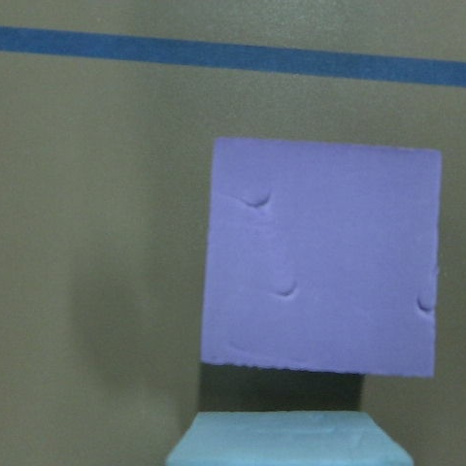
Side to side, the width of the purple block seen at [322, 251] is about 0.060 m.
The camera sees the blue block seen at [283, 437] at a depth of 0.134 m.
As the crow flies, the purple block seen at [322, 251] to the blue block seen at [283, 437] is 0.059 m.
